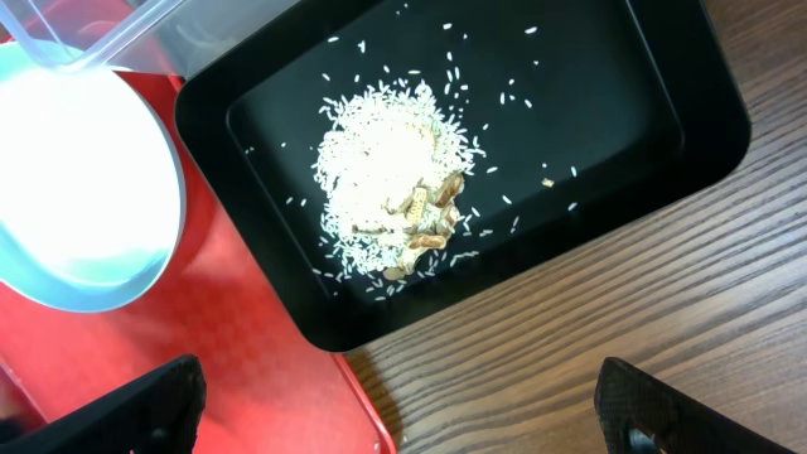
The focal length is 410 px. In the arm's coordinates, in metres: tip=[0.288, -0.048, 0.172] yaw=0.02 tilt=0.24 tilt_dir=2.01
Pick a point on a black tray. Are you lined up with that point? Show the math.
Black tray: at (637, 117)
Where the gripper would land: (428, 225)
Gap right in the picture: about 0.121 m
Gap up in the picture: about 0.069 m
Picture right, in the arm's axes = (cos(yaw), sin(yaw)) = (cos(0.02), sin(0.02)) = (1.000, 0.020)
Picture up, in the arm's axes = (-sin(yaw), cos(yaw)) = (-0.020, 1.000)
Move = gap right * picture right + gap up * picture up = 0.121 * (1.000, 0.020) + 0.069 * (-0.020, 1.000) = (0.120, 0.071) m
New position = tip + move = (0.288, -0.048) + (0.120, 0.071) = (0.408, 0.023) m
Distance to move = sqrt(0.120^2 + 0.071^2) = 0.139 m
Lined up (within 0.02 m)? 0.139 >= 0.02, so no
